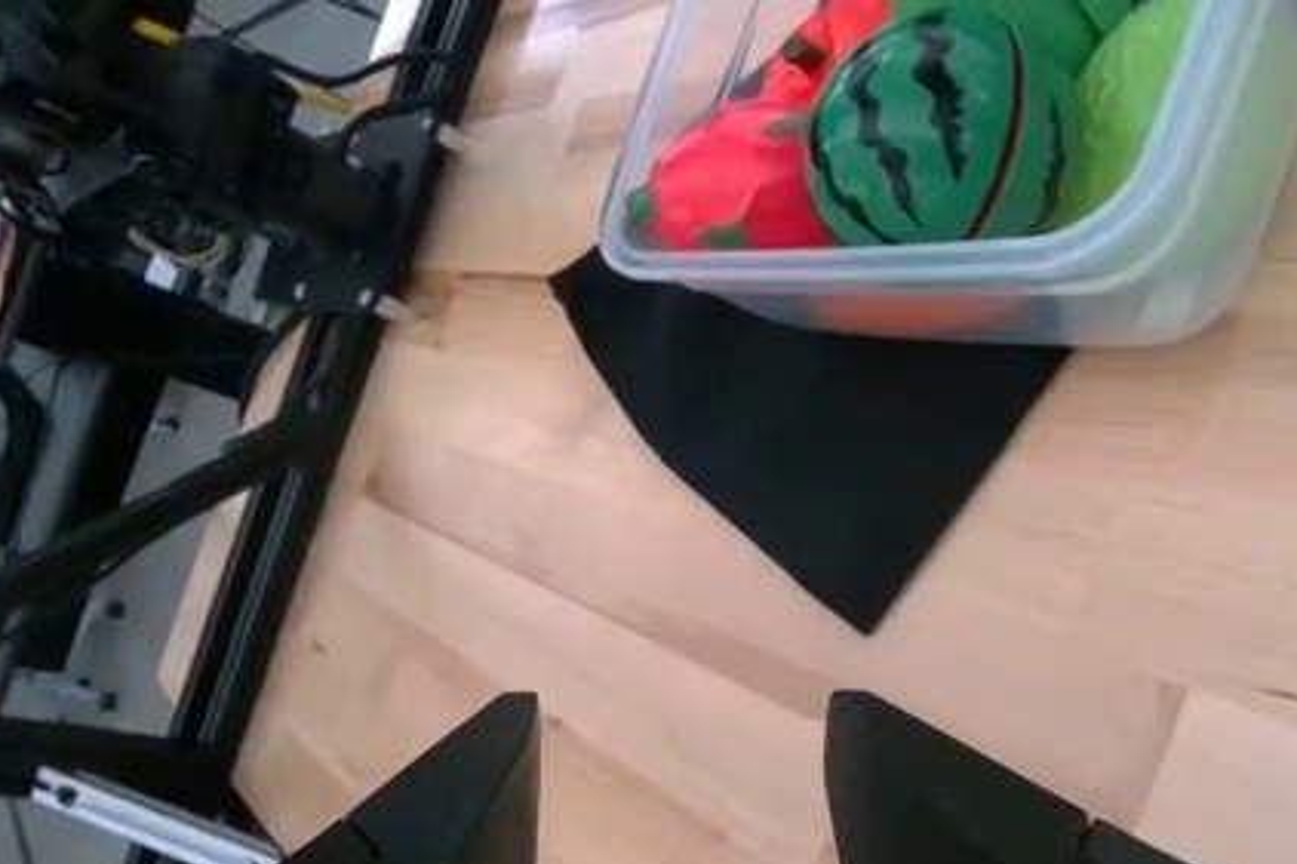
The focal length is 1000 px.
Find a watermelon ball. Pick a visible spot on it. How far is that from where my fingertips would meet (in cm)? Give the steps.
Where the fingertips would meet: at (702, 730), depth ≈ 10.9 cm
Watermelon ball: at (942, 124), depth ≈ 21.1 cm
Ahead = object depth - fingertip depth = 21.1 - 10.9 = 10.2 cm
Right of the fingertips ≈ 6.1 cm
Down from the fingertips ≈ -11.2 cm
Straight-line distance = √(ahead² + right² + down²) = √(10.2² + 6.1² + (-11.2)²) = 16.3 cm
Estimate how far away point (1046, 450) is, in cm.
27.3
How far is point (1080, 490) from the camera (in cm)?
26.4
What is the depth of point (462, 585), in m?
0.477
